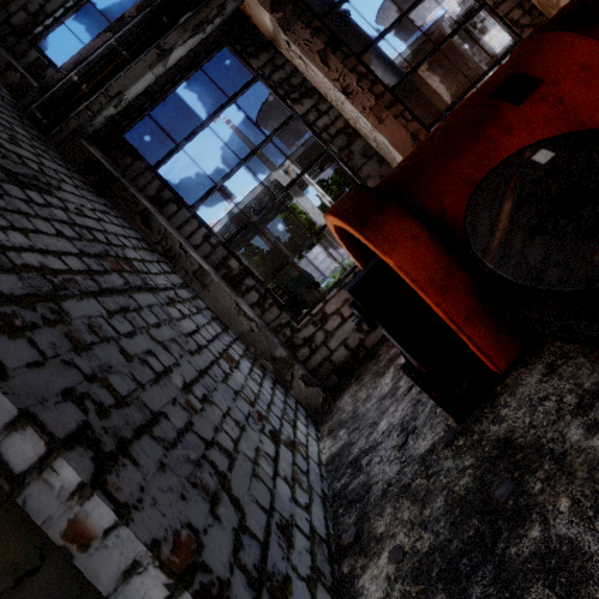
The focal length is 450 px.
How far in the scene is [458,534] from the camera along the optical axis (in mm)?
3342

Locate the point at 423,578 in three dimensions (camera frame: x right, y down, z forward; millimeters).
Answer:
(852, 1853, 3303)

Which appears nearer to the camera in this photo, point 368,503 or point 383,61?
point 368,503

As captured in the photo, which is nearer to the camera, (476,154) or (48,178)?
(476,154)

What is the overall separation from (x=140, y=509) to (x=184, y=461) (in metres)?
0.76

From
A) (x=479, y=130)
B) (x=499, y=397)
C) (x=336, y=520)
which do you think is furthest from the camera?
(x=336, y=520)

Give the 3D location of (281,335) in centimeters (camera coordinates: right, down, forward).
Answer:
(-31, 62, 880)

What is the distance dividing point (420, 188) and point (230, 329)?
179 inches

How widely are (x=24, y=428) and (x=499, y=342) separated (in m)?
3.62

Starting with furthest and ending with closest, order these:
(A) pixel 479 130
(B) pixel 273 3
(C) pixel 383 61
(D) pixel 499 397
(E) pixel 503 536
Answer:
(C) pixel 383 61
(B) pixel 273 3
(A) pixel 479 130
(D) pixel 499 397
(E) pixel 503 536

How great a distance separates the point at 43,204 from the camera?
5.09 meters

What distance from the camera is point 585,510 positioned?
2.67 metres

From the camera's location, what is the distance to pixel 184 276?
7.95 m

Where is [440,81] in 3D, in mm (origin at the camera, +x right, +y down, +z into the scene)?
(10794, -16760, 32063)

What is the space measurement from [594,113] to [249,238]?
35432mm

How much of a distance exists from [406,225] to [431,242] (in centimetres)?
29

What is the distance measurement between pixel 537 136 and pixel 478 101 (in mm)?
858

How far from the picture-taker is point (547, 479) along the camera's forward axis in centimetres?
307

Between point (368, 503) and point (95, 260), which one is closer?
point (368, 503)

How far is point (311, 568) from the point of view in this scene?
12.6 feet

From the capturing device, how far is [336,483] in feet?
18.3

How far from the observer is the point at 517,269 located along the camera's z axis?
10.3 feet

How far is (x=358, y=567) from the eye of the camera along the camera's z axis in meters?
4.00
